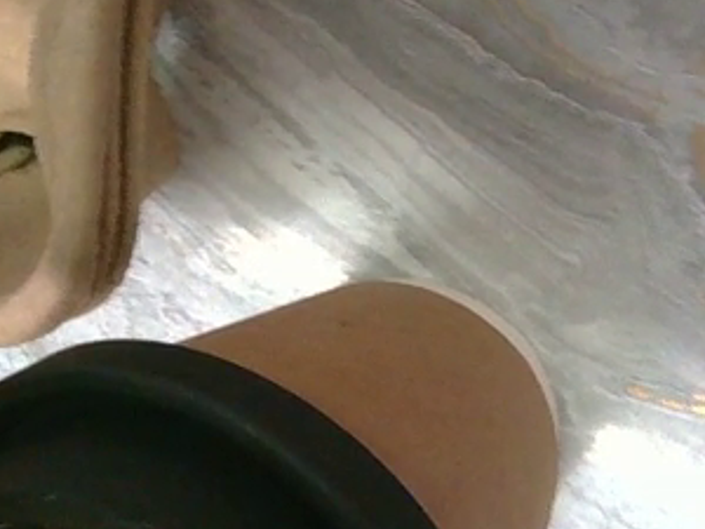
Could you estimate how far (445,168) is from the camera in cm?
18.0

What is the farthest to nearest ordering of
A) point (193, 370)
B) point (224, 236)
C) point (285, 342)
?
point (224, 236) → point (285, 342) → point (193, 370)

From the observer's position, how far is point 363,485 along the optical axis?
99 millimetres

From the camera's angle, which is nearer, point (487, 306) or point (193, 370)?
point (193, 370)

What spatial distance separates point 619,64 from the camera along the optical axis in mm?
162

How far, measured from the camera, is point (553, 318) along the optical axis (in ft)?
0.587

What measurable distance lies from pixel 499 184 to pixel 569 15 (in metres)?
0.034

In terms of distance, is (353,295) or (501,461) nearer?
(501,461)

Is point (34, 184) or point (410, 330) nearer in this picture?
point (410, 330)

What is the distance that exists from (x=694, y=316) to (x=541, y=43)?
56 millimetres

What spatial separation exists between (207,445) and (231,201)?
0.107m

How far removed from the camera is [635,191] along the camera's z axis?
0.166 m

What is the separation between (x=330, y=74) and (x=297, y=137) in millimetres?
15

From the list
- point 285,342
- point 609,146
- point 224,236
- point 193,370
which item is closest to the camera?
point 193,370

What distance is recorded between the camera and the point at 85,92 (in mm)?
139

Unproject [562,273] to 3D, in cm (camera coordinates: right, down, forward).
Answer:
(4.0, 0.2, 17.6)

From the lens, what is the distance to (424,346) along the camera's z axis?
0.496 ft

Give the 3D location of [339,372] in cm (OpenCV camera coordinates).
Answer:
(-0.2, 1.5, 12.6)

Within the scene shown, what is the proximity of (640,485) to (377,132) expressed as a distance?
0.282 ft

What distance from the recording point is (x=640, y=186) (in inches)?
6.53

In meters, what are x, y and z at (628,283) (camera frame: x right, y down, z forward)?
(0.051, 0.003, 0.171)

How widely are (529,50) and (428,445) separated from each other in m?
0.081

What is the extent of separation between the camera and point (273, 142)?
19.5 centimetres
